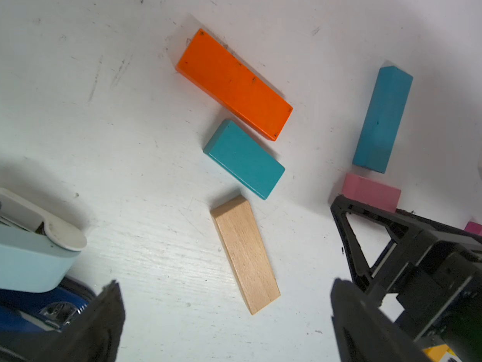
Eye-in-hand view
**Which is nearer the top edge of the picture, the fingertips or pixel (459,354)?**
the fingertips

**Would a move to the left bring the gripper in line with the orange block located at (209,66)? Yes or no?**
yes

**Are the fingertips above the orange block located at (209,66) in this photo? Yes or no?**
no

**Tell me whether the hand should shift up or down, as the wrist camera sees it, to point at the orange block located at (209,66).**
up

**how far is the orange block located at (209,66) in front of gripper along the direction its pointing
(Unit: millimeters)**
~118 millimetres

